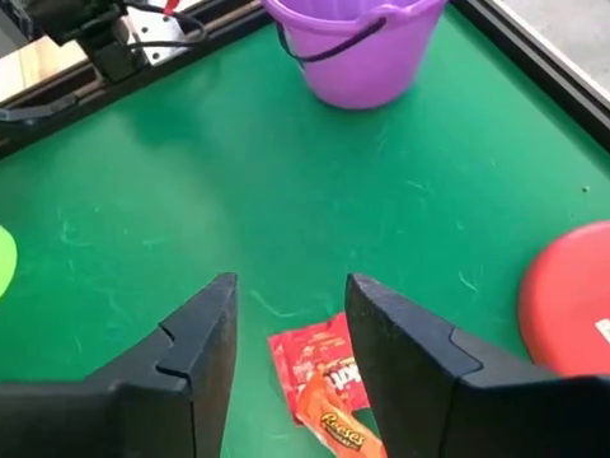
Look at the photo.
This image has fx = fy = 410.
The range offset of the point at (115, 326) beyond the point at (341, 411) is 68 mm.
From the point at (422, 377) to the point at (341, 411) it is 250 mm.
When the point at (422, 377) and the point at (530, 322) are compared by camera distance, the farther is the point at (530, 322).
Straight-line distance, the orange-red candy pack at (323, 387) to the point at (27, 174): 409 mm.
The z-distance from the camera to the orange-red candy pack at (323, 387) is 305 mm.
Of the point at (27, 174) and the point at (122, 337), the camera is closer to the point at (122, 337).
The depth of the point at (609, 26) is 1469 mm.
